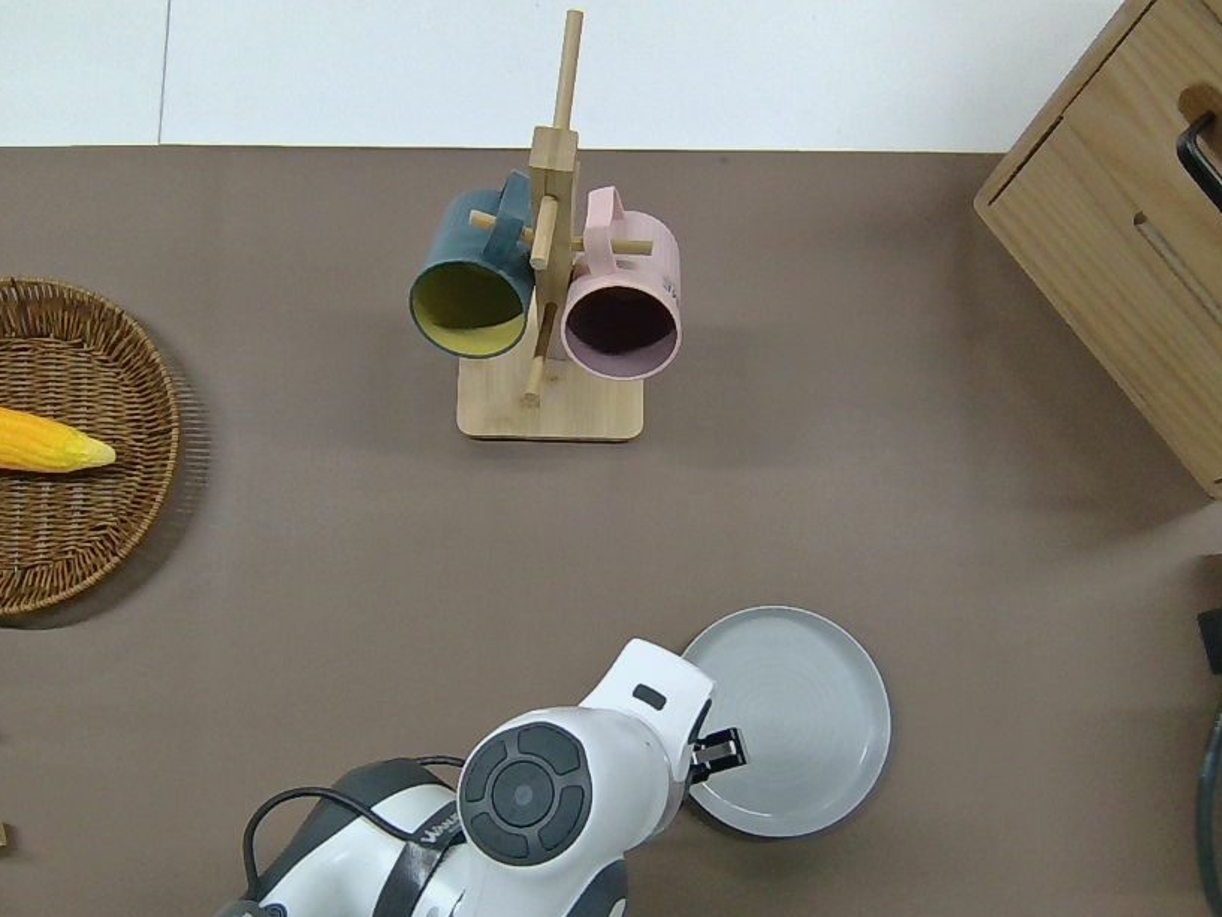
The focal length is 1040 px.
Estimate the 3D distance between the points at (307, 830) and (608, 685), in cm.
20.0
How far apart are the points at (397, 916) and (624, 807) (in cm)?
13.6
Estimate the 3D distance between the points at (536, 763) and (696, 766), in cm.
24.1
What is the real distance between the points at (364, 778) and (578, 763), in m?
0.147
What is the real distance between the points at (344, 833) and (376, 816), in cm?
1.9
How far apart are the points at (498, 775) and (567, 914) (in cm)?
8.5
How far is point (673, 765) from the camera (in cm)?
63.1
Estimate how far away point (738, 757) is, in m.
0.730
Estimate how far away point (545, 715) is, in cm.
53.7
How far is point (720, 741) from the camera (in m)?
0.738
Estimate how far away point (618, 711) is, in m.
0.636
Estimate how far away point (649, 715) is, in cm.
64.3
